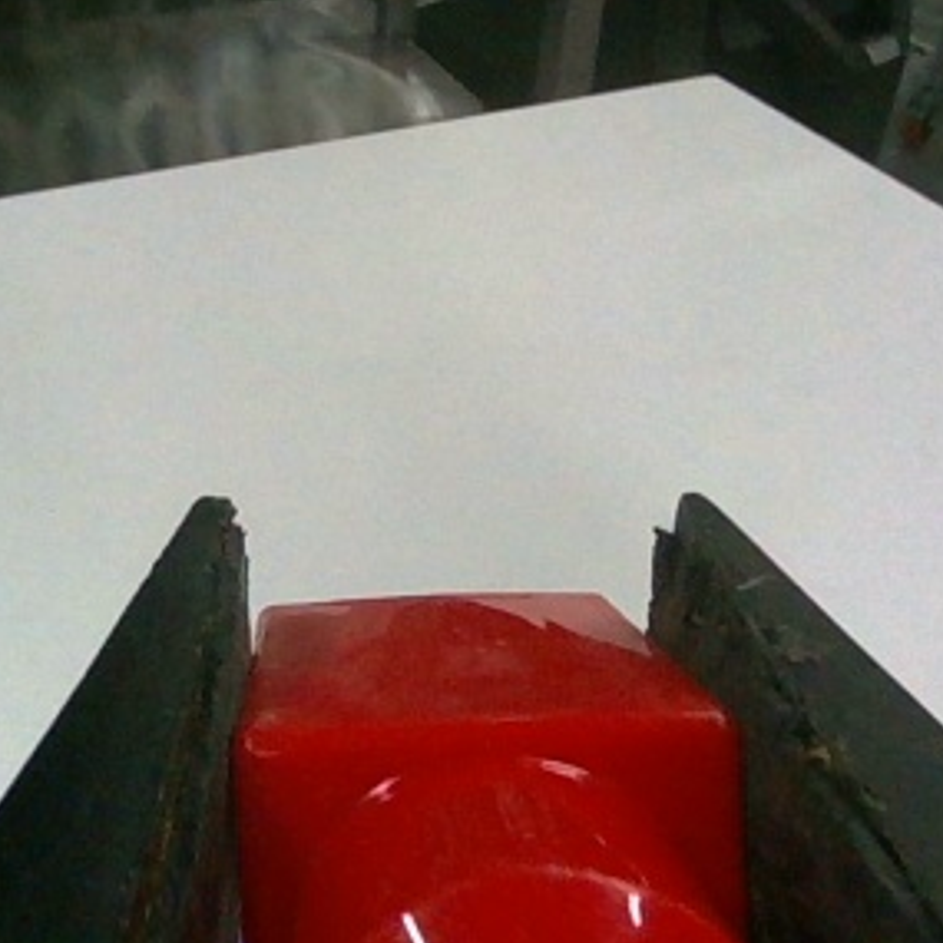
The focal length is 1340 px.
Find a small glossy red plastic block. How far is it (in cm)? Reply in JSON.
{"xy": [491, 858], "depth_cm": 7.0}
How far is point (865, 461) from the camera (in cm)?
54.6
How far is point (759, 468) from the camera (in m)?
0.54
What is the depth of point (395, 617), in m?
0.09
